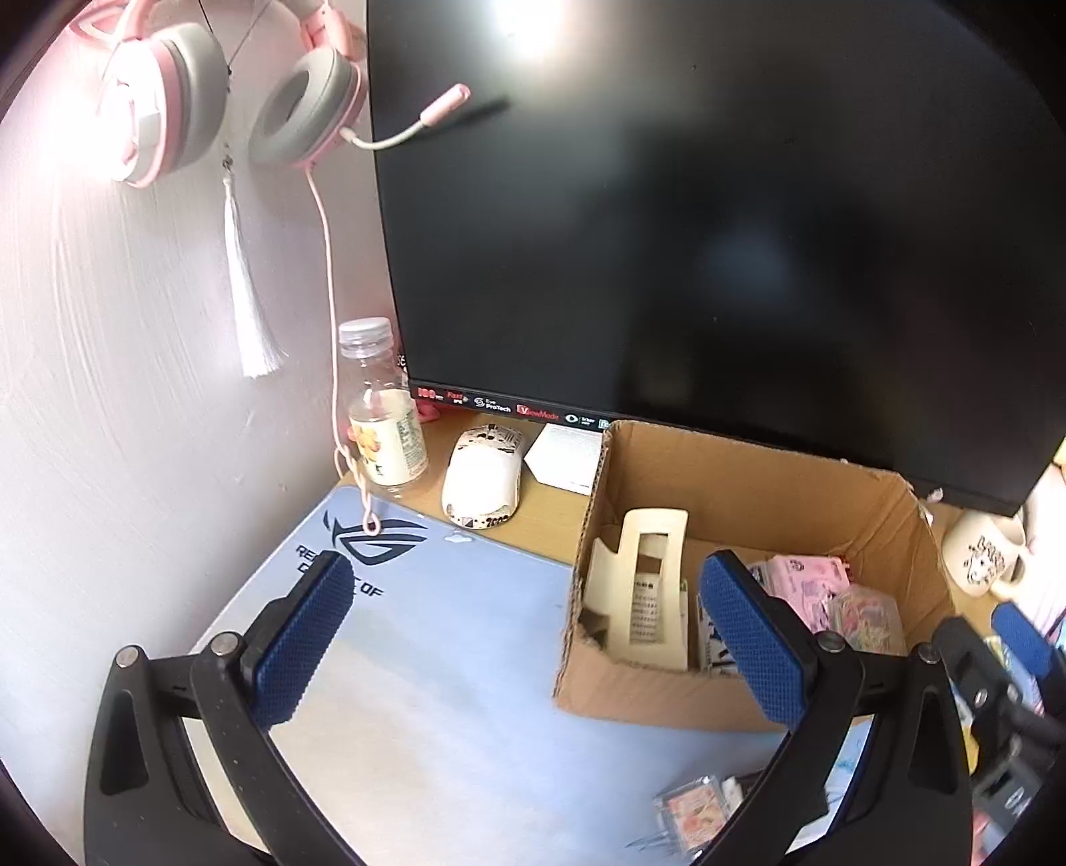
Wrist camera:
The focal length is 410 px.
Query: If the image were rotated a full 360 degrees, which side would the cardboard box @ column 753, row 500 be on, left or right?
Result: right
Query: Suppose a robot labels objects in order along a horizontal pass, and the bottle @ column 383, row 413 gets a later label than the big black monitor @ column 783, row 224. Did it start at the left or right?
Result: right
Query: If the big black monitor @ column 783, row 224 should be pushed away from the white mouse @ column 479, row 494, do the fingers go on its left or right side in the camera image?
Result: left
